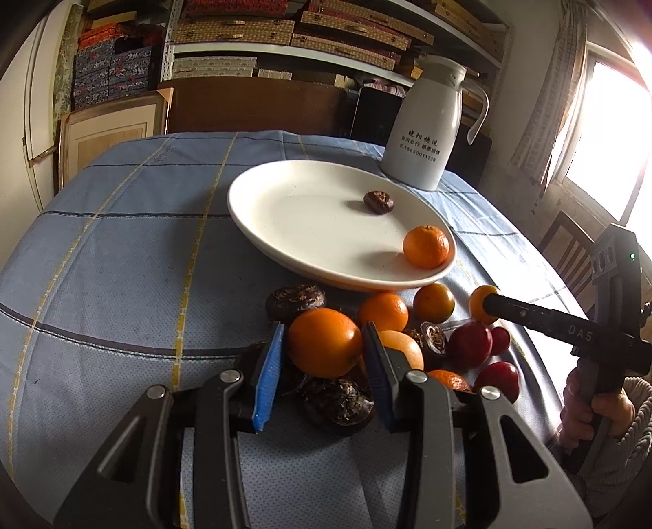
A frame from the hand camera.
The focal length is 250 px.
Prompt: Moving straight at a fixed speed, which of the orange at column 324, row 342 or the dark brown fruit at column 377, row 201 would take the camera more seconds to touch?
A. the dark brown fruit
B. the orange
Response: A

Prompt: If a sensor reports each object's distance from the lens in meters, which reading would be lower, the orange at column 324, row 342 or the white thermos jug?
A. the orange
B. the white thermos jug
Response: A

Prompt: If this image were shown on a transparent display and viewed from its front, is the white thermos jug to the right or left of the orange at column 324, row 342?
A. left
B. right
Response: B

Prompt: Facing the lens head-on, would the white thermos jug be off to your right or left?
A. left
B. right
Response: A

